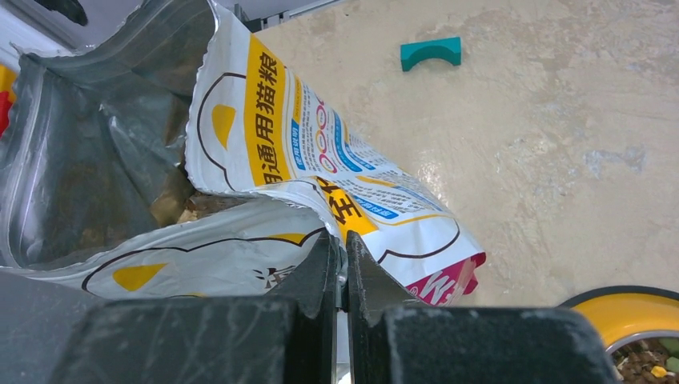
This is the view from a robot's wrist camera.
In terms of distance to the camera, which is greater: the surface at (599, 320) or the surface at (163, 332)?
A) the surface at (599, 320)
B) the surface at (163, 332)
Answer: A
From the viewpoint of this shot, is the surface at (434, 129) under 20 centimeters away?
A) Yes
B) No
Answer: B
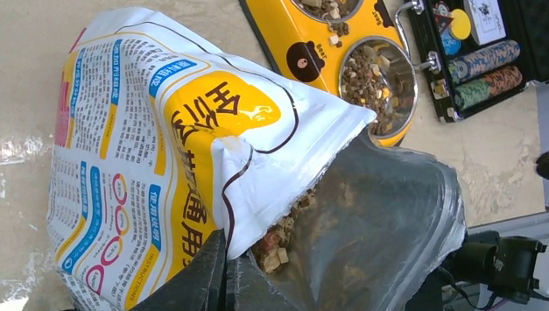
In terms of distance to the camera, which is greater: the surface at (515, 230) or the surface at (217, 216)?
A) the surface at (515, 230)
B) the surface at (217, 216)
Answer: A
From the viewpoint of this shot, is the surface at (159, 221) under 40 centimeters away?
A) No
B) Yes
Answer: B
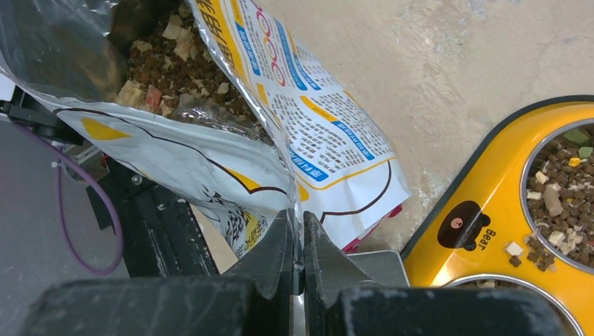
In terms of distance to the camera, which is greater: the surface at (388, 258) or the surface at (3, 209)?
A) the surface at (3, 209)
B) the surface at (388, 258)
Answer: A
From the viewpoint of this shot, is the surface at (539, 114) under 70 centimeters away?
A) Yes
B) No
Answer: A
